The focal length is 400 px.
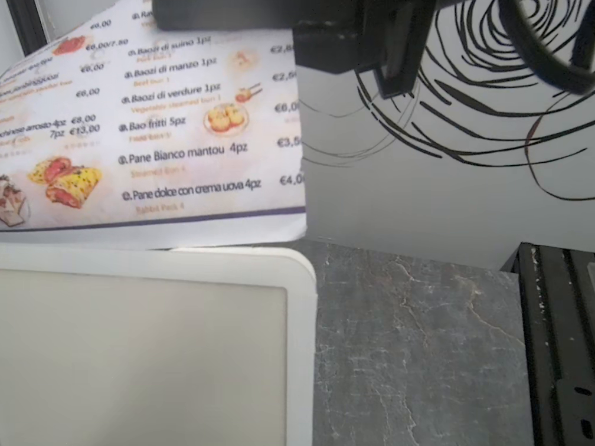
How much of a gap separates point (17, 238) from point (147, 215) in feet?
0.189

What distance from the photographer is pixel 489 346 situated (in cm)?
39.3

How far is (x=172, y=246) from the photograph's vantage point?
13.9cm

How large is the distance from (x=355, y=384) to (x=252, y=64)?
0.282m

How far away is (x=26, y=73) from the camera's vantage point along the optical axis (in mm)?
168

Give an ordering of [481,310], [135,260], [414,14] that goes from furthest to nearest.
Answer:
[481,310], [414,14], [135,260]

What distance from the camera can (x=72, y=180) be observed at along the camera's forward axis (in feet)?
0.448

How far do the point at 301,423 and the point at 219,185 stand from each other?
0.087 metres

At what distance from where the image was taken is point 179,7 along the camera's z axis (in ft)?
0.517

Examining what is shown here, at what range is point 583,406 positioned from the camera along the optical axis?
1.076 ft

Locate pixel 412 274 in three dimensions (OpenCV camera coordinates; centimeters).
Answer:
(13.1, 5.9, 48.7)

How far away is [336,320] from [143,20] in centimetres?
32.4

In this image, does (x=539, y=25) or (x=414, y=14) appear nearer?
(x=414, y=14)

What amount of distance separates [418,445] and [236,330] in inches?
9.30

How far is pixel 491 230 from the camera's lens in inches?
20.96

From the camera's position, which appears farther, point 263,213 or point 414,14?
point 414,14

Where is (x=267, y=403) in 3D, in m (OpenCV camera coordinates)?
(-0.012, 0.064, 0.143)

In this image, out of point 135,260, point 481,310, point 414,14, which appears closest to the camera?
point 135,260

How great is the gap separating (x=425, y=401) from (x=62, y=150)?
32.4 centimetres

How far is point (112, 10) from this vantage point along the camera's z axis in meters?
0.178

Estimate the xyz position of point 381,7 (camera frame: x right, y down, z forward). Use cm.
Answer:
(2.6, -6.7, 14.9)

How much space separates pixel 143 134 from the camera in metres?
0.143

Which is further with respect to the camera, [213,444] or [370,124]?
[370,124]
